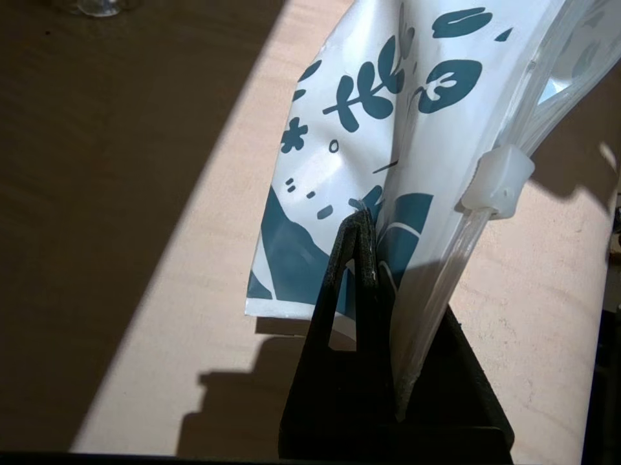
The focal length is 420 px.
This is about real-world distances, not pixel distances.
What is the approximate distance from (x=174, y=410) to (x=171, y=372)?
0.048ft

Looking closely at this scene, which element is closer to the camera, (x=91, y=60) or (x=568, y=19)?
(x=568, y=19)

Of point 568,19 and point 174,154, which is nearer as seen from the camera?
point 568,19

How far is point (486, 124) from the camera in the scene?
0.077 meters

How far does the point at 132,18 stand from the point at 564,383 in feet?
0.912

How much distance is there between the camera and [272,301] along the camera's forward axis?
0.447 feet

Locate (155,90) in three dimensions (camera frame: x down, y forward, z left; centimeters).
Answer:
(-7.1, 21.5, 7.7)

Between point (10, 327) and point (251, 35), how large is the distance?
17.8 cm

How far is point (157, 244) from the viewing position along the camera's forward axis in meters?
0.191

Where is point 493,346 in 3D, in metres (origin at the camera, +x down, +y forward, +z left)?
(0.050, 0.179, -0.080)

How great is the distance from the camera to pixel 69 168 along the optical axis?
20.1 centimetres

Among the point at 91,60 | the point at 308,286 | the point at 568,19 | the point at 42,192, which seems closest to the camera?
the point at 568,19

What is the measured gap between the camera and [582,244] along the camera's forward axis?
195mm

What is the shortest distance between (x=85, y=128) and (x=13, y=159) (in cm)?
3.4

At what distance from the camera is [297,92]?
147 mm

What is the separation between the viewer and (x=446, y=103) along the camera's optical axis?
0.085 meters

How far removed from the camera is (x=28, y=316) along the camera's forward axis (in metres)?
0.180

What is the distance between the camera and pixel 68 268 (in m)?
0.187

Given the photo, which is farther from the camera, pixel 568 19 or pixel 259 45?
pixel 259 45

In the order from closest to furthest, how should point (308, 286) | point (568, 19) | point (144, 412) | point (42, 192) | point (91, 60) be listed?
point (568, 19) → point (308, 286) → point (144, 412) → point (42, 192) → point (91, 60)

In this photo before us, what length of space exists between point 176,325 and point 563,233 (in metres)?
0.184

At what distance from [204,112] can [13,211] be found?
0.316 feet

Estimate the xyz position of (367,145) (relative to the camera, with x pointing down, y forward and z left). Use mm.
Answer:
(-26, 127, -17)
